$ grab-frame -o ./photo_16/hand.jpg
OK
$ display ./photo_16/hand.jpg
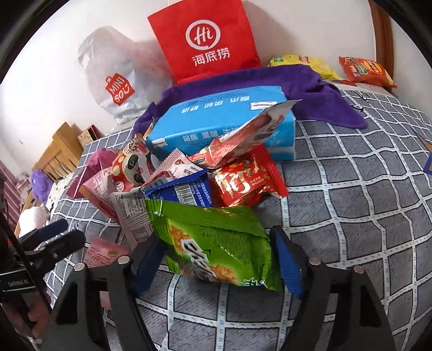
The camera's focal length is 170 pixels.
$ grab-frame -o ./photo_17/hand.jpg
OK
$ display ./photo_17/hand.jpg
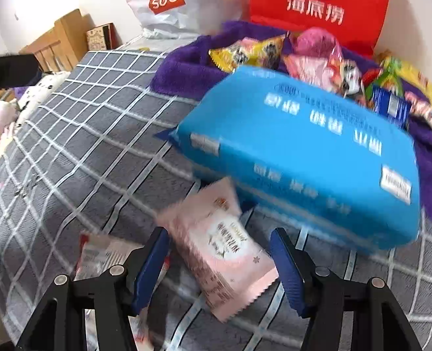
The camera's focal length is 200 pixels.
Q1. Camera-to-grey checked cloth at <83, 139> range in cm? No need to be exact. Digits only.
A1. 19

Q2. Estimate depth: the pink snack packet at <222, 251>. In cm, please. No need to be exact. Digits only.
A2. 11

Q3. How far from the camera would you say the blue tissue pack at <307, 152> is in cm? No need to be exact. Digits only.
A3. 9

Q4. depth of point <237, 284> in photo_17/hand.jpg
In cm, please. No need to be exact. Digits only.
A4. 10

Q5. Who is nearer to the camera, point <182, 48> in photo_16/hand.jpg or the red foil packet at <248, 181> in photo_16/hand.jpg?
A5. red foil packet at <248, 181> in photo_16/hand.jpg

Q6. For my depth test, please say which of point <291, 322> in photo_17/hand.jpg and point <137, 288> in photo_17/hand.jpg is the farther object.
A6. point <291, 322> in photo_17/hand.jpg

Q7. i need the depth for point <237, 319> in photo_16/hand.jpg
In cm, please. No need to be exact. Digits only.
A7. 8

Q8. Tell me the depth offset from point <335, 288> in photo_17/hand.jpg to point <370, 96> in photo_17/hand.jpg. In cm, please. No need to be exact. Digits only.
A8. 10

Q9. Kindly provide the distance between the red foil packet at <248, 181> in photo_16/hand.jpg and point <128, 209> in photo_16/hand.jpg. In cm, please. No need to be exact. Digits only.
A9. 10

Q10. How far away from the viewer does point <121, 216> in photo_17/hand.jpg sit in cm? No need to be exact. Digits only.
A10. 14

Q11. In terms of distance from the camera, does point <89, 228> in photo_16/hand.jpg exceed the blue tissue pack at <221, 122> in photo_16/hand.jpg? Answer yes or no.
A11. yes

